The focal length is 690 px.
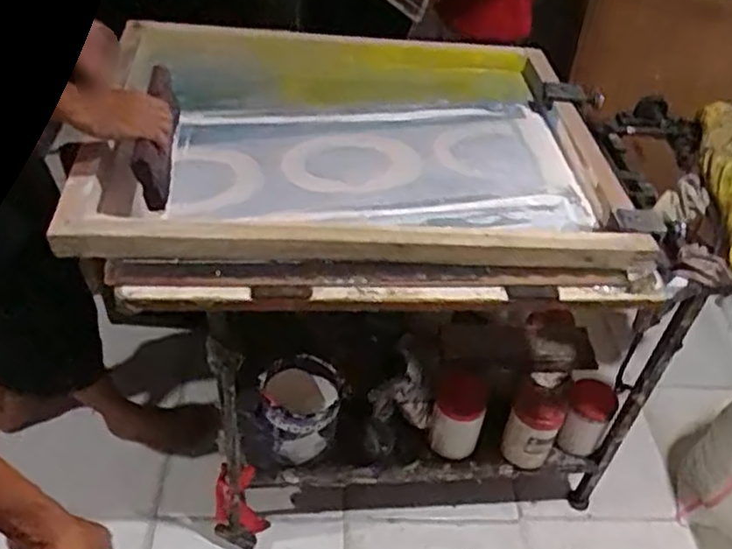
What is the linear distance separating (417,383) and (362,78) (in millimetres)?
663

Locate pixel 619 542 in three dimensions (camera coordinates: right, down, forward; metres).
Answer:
(0.580, 0.613, 1.564)

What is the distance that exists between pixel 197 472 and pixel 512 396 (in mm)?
844

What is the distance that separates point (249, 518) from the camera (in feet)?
4.957

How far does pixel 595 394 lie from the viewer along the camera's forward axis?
1.453 meters

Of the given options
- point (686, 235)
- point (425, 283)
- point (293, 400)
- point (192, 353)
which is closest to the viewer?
point (425, 283)

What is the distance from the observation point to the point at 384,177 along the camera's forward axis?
1207 mm

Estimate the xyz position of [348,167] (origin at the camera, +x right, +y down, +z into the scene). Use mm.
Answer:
(-31, -187, 1216)

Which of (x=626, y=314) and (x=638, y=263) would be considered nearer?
(x=638, y=263)

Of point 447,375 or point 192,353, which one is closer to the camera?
point 447,375

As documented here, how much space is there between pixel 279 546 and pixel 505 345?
65.0 cm

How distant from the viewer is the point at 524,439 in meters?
1.415

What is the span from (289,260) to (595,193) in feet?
1.807

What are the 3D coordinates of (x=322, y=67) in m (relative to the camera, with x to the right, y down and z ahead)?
(-0.093, -0.445, 1.500)

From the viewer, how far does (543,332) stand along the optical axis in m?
1.536

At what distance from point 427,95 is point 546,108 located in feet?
0.820

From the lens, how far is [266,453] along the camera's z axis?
1.421m

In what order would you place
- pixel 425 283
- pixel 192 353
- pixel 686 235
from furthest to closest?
pixel 192 353 → pixel 686 235 → pixel 425 283

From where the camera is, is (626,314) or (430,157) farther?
(626,314)

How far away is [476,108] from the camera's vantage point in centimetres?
137.4

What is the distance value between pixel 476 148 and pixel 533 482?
78.3 cm

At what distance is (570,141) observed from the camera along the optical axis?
1.339m

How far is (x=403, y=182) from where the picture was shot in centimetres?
119.2
